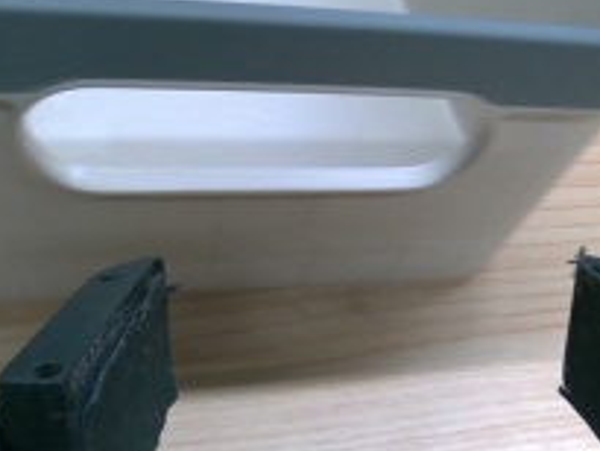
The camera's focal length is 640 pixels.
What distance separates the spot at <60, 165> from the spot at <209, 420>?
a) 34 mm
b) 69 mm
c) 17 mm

b

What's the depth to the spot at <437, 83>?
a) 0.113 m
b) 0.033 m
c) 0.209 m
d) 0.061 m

a

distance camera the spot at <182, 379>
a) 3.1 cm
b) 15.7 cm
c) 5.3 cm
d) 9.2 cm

b

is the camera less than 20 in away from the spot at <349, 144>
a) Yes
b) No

a

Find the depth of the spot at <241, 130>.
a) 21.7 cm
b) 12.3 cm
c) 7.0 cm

a

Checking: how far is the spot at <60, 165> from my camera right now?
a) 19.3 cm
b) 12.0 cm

b

